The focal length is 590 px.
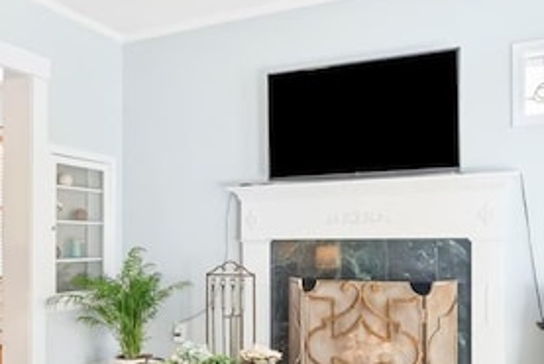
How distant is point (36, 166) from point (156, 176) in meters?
0.98

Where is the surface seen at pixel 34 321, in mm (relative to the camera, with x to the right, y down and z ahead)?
(-1682, 993, 4010)

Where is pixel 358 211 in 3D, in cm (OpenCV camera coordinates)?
(57, 21, 393)

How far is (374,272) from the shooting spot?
385 centimetres

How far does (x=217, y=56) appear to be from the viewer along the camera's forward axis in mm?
4701

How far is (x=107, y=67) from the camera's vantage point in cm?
494

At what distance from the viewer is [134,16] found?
15.4 feet

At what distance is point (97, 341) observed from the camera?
4575mm

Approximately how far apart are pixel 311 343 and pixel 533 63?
7.30 ft

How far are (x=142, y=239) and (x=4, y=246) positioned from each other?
106cm

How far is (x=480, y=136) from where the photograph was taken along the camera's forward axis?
147 inches

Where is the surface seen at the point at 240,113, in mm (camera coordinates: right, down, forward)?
(-241, -492, 4546)

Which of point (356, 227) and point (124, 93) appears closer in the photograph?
point (356, 227)

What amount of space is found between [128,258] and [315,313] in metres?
1.65

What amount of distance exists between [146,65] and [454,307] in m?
3.10

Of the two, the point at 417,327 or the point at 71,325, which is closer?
the point at 417,327

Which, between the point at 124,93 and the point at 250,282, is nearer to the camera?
the point at 250,282

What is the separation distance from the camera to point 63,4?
4.47 metres

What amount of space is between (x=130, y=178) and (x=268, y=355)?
3117 millimetres

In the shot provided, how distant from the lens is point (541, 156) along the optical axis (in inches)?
140

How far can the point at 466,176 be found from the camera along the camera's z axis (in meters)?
3.60
